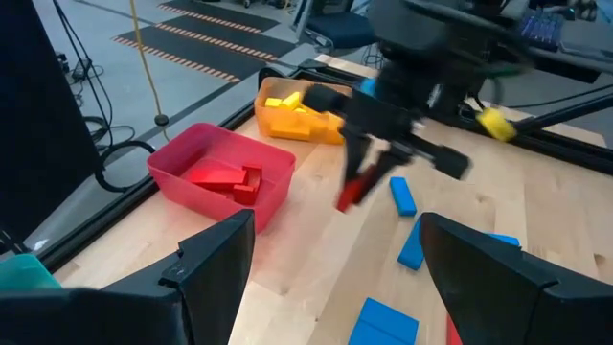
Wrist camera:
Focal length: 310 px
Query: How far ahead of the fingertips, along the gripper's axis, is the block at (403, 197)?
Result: 14 in
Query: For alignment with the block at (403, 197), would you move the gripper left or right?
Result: Right
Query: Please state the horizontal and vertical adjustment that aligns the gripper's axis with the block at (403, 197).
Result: 5 in right, 6 in down
